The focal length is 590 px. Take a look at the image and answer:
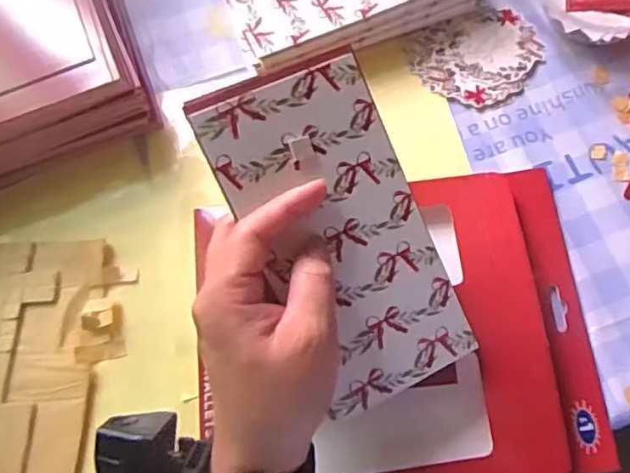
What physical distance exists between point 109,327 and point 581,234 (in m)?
0.307

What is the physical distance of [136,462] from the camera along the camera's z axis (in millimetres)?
279

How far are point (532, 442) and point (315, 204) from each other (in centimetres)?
17.9

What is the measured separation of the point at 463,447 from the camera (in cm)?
33.3

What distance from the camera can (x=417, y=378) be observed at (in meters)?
0.320

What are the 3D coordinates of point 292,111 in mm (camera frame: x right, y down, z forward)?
(-10, -63, 304)

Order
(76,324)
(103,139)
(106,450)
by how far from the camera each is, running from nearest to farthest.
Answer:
(106,450), (76,324), (103,139)

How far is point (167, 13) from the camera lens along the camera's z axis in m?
0.487

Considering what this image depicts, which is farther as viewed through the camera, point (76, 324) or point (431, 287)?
point (76, 324)

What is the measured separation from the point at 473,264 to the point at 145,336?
0.690 ft

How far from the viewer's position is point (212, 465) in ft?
0.948

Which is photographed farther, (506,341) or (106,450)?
(506,341)

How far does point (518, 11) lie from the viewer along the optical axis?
0.434m

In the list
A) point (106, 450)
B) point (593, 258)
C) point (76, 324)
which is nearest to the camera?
point (106, 450)

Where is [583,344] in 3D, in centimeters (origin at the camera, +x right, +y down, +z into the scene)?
(16.6, 6.7, 34.7)

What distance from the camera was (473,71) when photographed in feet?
1.386

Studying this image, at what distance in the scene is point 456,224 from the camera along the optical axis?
36.9 cm

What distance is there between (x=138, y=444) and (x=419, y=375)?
13.9 cm

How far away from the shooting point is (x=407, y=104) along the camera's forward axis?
1.389 feet

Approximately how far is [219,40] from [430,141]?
7.30 inches

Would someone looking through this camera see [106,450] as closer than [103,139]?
Yes

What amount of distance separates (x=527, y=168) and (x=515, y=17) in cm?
12.7

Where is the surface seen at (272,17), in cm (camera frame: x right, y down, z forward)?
(-2.8, -15.5, 42.6)
